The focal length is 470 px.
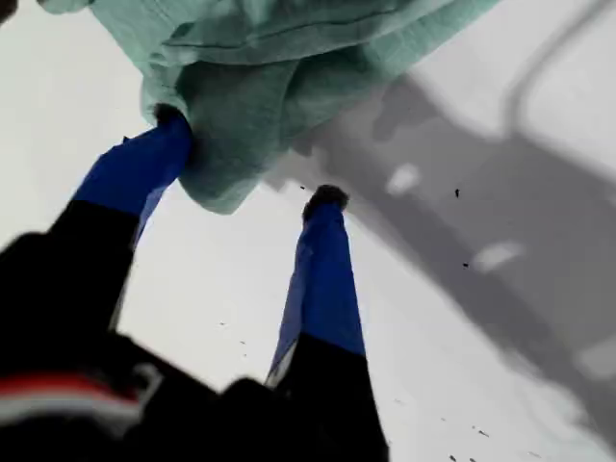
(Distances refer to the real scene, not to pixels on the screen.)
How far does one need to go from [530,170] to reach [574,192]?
0.038 ft

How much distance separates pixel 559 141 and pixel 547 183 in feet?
0.040

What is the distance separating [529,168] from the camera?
0.394 ft

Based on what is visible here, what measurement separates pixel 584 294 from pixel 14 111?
226mm

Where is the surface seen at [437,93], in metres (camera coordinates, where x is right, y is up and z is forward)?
(0.033, 0.034, 0.118)

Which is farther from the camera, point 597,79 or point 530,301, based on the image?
point 530,301

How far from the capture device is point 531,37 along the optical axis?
102mm

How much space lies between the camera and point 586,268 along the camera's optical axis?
13.0cm

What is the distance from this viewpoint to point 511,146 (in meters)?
0.119

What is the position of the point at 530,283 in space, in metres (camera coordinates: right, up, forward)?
(0.067, -0.016, 0.141)

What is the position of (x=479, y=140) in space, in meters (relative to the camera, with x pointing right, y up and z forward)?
(0.045, 0.023, 0.121)

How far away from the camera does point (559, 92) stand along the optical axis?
107 mm

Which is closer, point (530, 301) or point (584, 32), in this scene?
point (584, 32)

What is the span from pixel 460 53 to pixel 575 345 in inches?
3.85

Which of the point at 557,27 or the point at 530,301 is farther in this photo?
the point at 530,301

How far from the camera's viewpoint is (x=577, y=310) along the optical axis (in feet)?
0.458

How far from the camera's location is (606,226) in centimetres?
12.0

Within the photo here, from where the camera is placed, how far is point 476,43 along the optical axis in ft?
0.353

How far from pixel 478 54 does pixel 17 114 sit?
19.0 cm

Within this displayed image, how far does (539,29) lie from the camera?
0.101 metres
